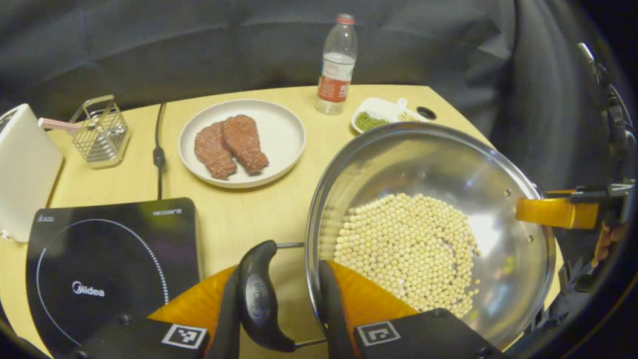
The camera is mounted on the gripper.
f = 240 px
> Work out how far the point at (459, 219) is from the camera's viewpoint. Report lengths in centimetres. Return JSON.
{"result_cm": 24.9}
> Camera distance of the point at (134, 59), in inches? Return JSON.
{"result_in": 12.4}
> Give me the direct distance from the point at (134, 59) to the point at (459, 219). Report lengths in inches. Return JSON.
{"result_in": 25.0}
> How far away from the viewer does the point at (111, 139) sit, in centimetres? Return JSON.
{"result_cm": 29.0}
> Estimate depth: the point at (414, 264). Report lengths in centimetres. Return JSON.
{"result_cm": 21.0}
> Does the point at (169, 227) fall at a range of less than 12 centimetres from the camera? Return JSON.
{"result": false}
